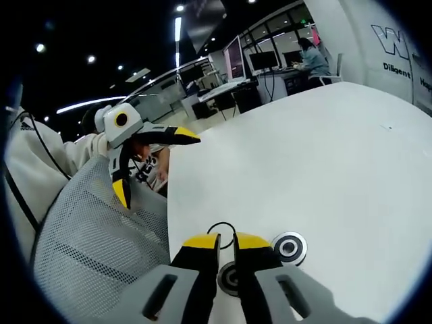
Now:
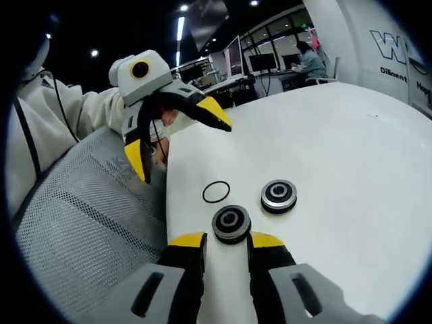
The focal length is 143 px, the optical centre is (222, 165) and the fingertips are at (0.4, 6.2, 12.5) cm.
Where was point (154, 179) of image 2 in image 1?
[149, 206]
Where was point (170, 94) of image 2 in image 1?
[146, 133]
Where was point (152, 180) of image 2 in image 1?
[147, 207]
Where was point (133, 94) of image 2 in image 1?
[117, 139]
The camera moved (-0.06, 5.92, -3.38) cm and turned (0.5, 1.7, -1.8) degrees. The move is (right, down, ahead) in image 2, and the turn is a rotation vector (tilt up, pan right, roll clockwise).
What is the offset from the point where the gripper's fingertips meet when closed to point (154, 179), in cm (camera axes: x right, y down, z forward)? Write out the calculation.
Match in image 1: (149, 206)
Lens distortion: too large to triangulate
Depth ≈ 27.9 cm
Right of the camera ≈ -14.4 cm
Down from the camera ≈ 3.0 cm
Offset = (right, down, depth) - fingertips = (-14.4, 3.0, 27.9) - (0.4, 6.2, 12.5) = (-14.8, -3.2, 15.4) cm
Would the fingertips close on that exact spot? no
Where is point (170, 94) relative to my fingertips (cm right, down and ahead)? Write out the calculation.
Match in image 1: (146, 133)
Lens distortion: too large to triangulate
Depth ≈ 15.8 cm
Right of the camera ≈ -6.6 cm
Down from the camera ≈ -9.2 cm
Offset = (right, down, depth) - fingertips = (-6.6, -9.2, 15.8) - (0.4, 6.2, 12.5) = (-7.0, -15.4, 3.3) cm
Would the fingertips close on that exact spot? no
